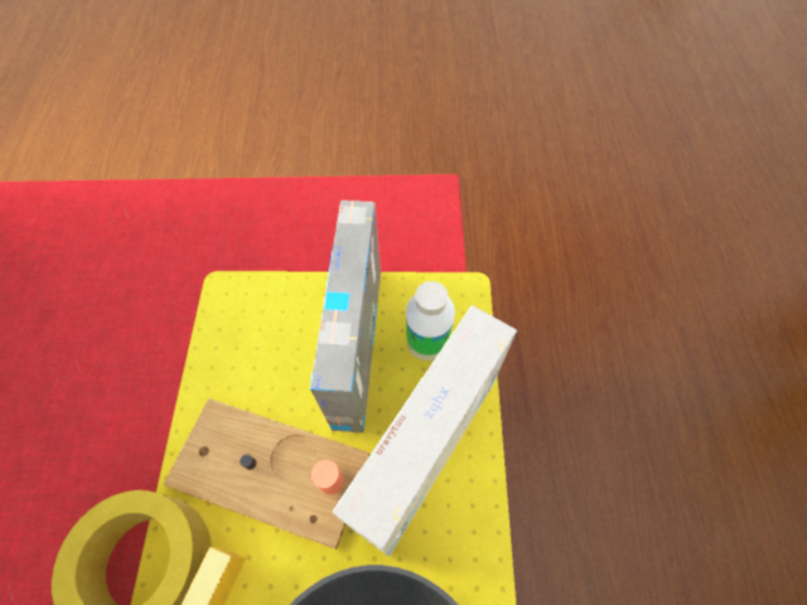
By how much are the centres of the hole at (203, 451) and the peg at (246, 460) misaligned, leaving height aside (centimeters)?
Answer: 4.9
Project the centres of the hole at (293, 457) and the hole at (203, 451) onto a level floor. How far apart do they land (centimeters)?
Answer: 8.9
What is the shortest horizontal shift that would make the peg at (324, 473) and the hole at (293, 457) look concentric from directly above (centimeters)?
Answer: 4.5
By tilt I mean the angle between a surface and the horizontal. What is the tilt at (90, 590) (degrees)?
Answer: 90
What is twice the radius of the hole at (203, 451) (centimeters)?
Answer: 1.0
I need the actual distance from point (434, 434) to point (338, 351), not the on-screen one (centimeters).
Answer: 10.4
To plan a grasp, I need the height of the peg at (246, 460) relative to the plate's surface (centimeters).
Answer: 1.6
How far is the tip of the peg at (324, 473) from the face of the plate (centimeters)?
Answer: 4.4
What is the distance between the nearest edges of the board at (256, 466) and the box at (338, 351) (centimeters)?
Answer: 1.0
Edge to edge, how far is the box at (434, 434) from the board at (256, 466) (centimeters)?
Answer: 0.7
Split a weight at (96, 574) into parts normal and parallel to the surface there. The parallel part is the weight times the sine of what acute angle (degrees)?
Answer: 90
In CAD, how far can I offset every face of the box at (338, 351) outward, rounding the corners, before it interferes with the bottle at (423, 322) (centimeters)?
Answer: 3.6
